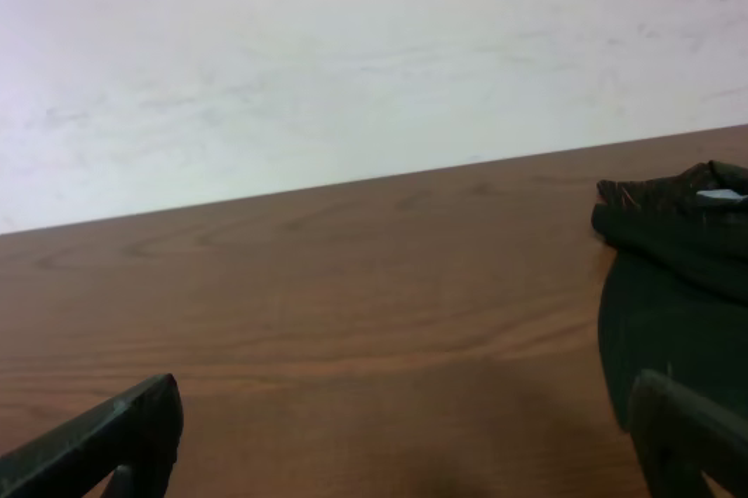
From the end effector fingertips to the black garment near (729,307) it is 0.31 m.
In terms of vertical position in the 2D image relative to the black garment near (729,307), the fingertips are further down.
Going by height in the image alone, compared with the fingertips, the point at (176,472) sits lower.
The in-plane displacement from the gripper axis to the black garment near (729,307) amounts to 0.22 m right and 0.10 m down.
